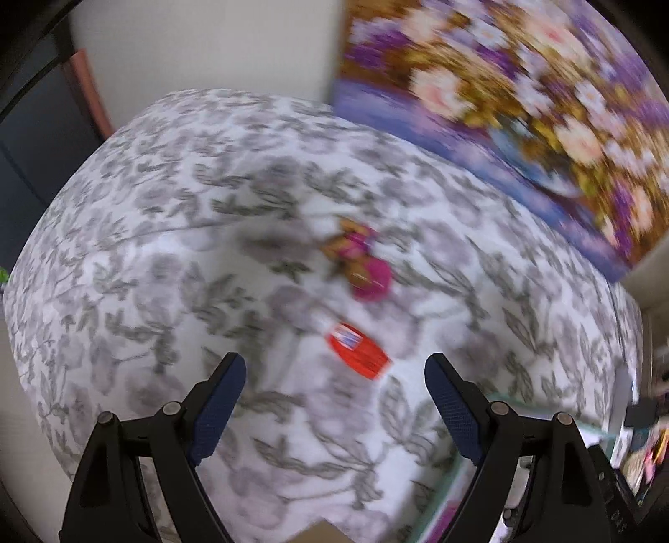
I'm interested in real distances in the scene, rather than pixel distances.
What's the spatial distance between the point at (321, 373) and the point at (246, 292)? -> About 10 centimeters
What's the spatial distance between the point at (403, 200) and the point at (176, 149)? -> About 35 centimeters
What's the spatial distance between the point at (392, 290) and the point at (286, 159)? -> About 21 centimeters
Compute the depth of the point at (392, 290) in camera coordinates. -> About 23 centimeters
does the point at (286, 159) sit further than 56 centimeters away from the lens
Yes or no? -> No
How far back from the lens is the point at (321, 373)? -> About 20 centimeters
